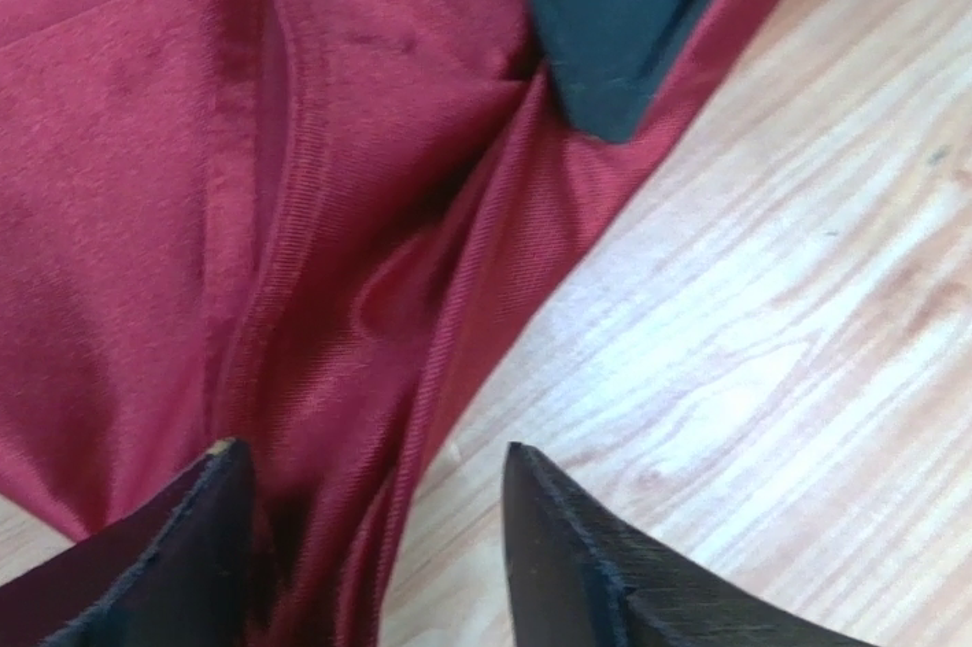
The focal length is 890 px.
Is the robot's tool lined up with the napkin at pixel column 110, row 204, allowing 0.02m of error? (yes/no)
no
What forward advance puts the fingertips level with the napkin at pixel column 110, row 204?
Estimated 5.5cm.
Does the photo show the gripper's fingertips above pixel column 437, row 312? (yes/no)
No.
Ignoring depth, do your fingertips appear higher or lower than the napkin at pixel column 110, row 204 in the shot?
The fingertips are lower in the shot.
